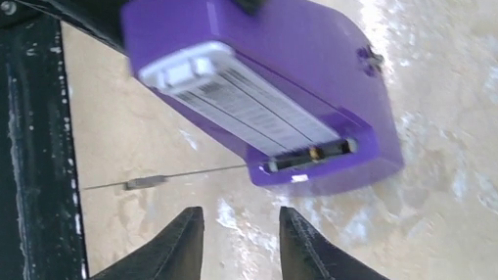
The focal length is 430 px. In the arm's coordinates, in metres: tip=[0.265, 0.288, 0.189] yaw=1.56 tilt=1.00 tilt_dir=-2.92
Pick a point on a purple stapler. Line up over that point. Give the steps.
Purple stapler: pixel (267, 75)
Where the gripper would land: (317, 232)
Error right in the image ≈ 0.011 m (as if seen from straight overhead; perspective puts the point's pixel left of the landing spot)
Error up in the image ≈ 0.058 m
Image right, in the arm's axes = (cos(yaw), sin(yaw)) = (cos(1.56), sin(1.56)) = (0.011, 1.000)
Image up, in the arm's axes = (-sin(yaw), cos(yaw)) = (-1.000, 0.011)
Move = error right · image right + error up · image up = 0.011 · (0.011, 1.000) + 0.058 · (-1.000, 0.011) = (-0.058, 0.012) m
Goal = tip + move = (0.265, 0.288) + (-0.058, 0.012) = (0.207, 0.300) m
Length of the move = √((-0.058)² + 0.012²) = 0.059 m
Already lined up (within 0.02 m)? 0.059 ≥ 0.02, so no
